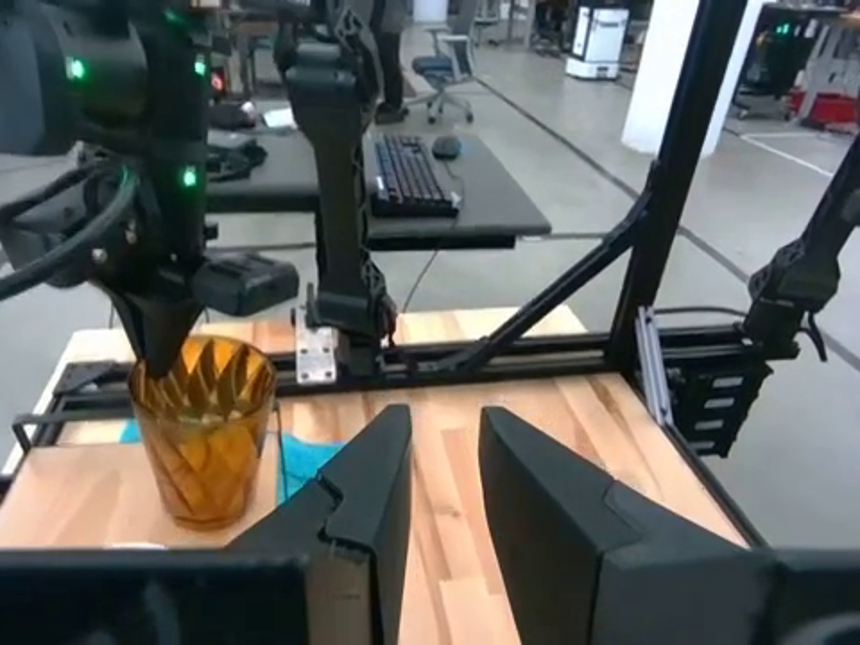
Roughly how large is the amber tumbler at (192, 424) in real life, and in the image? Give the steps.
Physical size ~ 12.5 cm
Endpoints: (172, 515), (213, 337)
Size in the image = sqrt((213 - 172)**2 + (515 - 337)**2) = 183 px
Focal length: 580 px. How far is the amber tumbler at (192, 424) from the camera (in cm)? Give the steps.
Distance from the camera = focal length * physical size / size in the image = 580 * 12.5 / 183 = 39.6 cm
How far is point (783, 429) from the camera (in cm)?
192.4
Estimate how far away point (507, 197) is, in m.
1.143
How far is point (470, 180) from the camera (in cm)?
122.9
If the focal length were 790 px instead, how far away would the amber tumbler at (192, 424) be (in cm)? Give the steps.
Distance from the camera = focal length * physical size / size in the image = 790 * 12.5 / 183 = 54.0 cm
